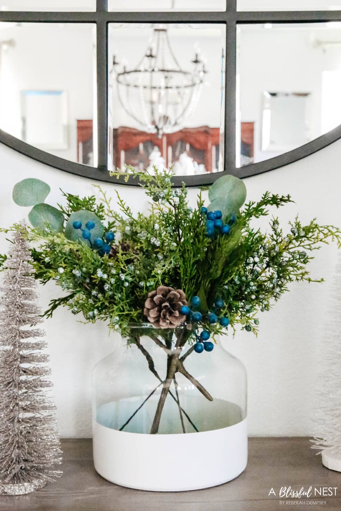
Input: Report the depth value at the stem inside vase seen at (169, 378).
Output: Looks like 103.6 centimeters.
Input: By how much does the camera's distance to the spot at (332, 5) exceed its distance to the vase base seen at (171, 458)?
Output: It's 23.2 centimeters deeper.
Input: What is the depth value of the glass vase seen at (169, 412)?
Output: Maybe 104.1 centimeters.
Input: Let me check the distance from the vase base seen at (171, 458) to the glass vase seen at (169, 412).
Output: Best guess: 6.4 centimeters.
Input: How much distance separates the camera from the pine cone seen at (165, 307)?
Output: Roughly 96.8 centimeters from the viewpoint.
